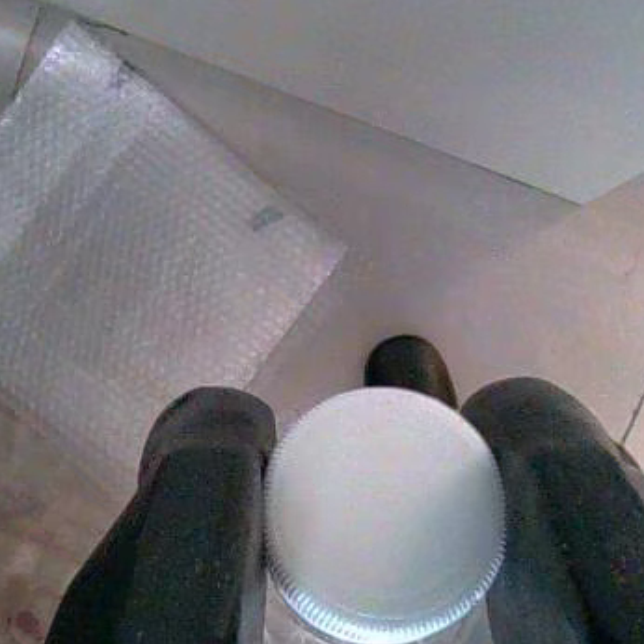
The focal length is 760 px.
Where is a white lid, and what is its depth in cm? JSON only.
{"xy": [384, 512], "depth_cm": 8.1}
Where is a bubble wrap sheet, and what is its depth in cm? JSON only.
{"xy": [107, 268], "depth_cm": 63.4}
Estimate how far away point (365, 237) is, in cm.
61.5
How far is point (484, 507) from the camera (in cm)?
8.2
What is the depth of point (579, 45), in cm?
30.7
